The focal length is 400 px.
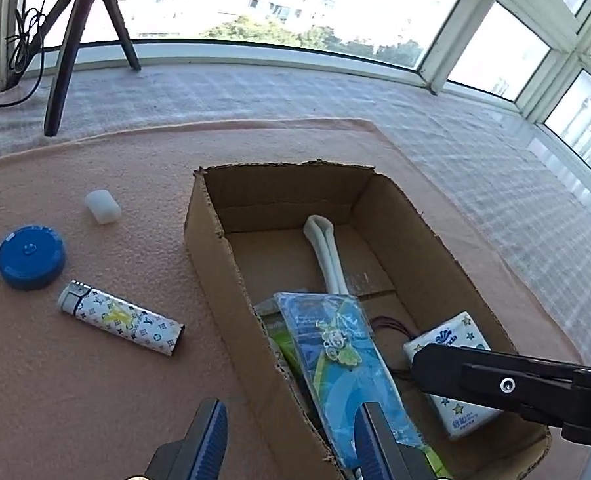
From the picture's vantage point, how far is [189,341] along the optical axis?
0.24m

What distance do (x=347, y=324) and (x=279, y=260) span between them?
9.1cm

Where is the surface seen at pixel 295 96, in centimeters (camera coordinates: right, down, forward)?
(0.0, -21.7, 58.0)

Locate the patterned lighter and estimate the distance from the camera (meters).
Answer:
[122,319], 0.225 meters

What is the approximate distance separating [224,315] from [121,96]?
0.34 meters

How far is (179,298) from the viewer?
26.3 cm

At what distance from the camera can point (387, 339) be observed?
29.5cm

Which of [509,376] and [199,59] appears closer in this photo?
[509,376]

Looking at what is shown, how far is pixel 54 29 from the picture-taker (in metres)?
0.42

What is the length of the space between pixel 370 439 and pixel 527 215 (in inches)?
25.85

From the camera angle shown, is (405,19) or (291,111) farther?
(405,19)

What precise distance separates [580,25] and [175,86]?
4.663ft

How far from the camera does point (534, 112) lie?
134.1cm

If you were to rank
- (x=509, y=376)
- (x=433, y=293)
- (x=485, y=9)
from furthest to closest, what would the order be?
(x=485, y=9) > (x=433, y=293) > (x=509, y=376)

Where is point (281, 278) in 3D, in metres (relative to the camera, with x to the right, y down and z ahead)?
(-0.011, 0.029, 0.300)

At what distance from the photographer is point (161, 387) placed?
0.703ft

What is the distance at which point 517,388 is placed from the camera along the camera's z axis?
0.12 m

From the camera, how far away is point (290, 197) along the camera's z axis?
0.32m
